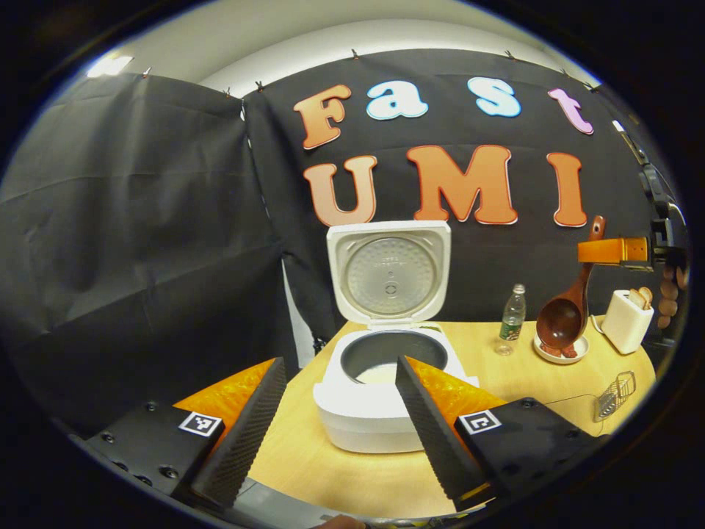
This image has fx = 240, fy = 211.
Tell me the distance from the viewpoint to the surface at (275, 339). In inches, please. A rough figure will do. 43 in
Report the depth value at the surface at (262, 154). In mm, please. 992 mm
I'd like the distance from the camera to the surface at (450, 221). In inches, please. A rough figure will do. 29 in
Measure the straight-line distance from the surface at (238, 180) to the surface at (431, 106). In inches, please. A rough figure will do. 35 in
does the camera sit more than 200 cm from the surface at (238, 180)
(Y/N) N
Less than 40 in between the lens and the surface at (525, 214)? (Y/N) Y
